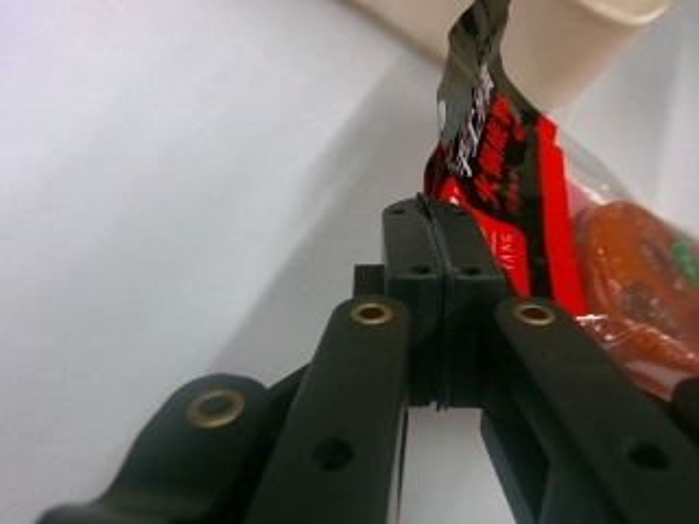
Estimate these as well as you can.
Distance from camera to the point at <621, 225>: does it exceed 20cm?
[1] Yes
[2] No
[2] No
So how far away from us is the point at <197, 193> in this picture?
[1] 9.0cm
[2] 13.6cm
[2] 13.6cm
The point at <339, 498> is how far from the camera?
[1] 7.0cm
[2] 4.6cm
[2] 4.6cm
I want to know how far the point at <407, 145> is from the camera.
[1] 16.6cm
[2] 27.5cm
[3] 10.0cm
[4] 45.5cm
[1] 16.6cm
